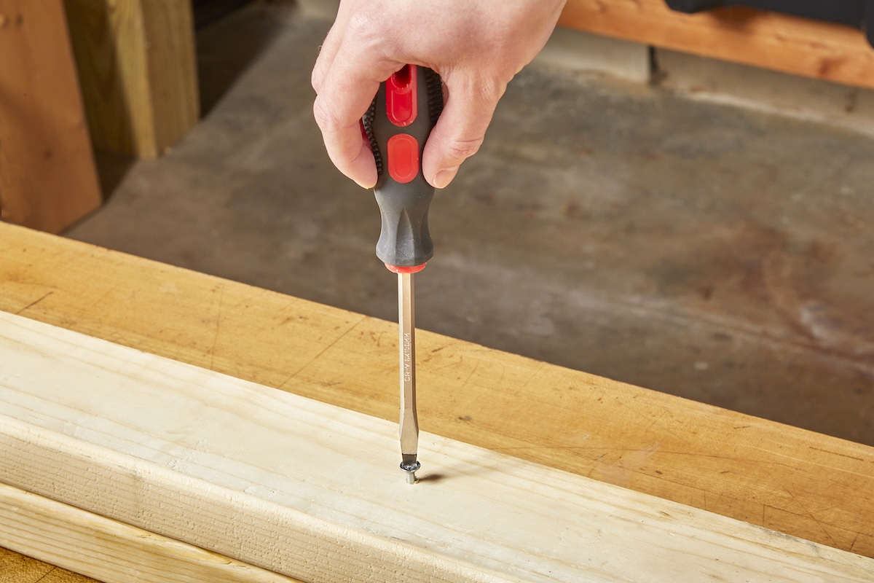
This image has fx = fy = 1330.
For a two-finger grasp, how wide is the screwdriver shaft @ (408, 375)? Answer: 0.7cm, roughly.
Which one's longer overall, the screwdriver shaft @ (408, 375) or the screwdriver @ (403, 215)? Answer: The screwdriver, I'd say.
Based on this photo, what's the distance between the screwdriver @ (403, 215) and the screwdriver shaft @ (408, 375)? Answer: Best guess: 9.3cm.
